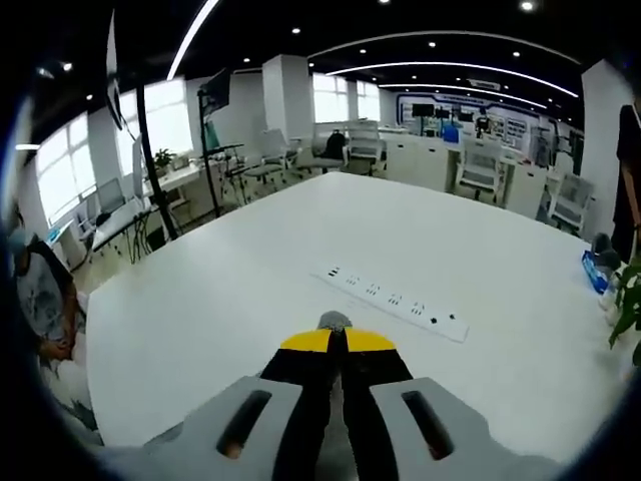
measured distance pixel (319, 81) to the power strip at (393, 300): 6.12 m
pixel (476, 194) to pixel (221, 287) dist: 2.67 m
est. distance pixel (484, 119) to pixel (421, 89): 2.81 m
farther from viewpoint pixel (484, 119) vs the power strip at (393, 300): pixel (484, 119)
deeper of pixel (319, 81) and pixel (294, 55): pixel (319, 81)
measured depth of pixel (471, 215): 0.56 m
